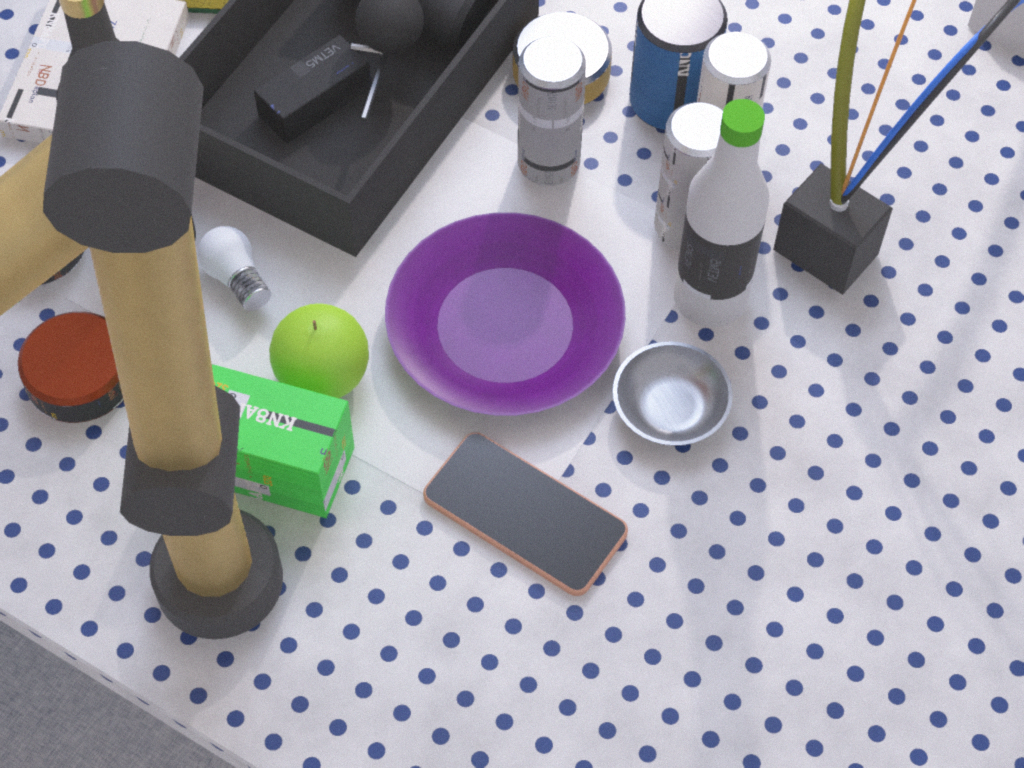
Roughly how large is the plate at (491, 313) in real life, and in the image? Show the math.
Real size ≈ 18.9 cm
Edges: (385, 313), (625, 313)
Size in the image = 625 − 385 = 240 px
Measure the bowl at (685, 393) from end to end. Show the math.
Real size ≈ 9.2 cm
Edges: (613, 393), (732, 393)
Size in the image = 732 − 613 = 119 px
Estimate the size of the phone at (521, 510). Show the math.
Real size ≈ 14.6 cm
Edges: (445, 462), (606, 563)
Size in the image = √((606 − 445)² + (563 − 462)²) = 190 px
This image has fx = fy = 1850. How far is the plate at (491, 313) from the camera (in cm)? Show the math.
Distance from the camera = focal length × real size ÷ size in the image = 1850 × 18.9 ÷ 240 = 145.7 cm
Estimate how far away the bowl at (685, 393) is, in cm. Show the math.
Distance from the camera = focal length × real size ÷ size in the image = 1850 × 9.2 ÷ 119 = 143.0 cm
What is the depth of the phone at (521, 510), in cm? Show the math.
Distance from the camera = focal length × real size ÷ size in the image = 1850 × 14.6 ÷ 190 = 142.2 cm
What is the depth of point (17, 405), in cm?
144.2
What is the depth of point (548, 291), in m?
1.49
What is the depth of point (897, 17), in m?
1.65
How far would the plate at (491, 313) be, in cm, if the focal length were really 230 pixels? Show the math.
Distance from the camera = focal length × real size ÷ size in the image = 230 × 18.9 ÷ 240 = 18.1 cm
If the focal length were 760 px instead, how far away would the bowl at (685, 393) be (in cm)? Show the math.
Distance from the camera = focal length × real size ÷ size in the image = 760 × 9.2 ÷ 119 = 58.8 cm
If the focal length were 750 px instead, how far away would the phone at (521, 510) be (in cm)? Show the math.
Distance from the camera = focal length × real size ÷ size in the image = 750 × 14.6 ÷ 190 = 57.6 cm
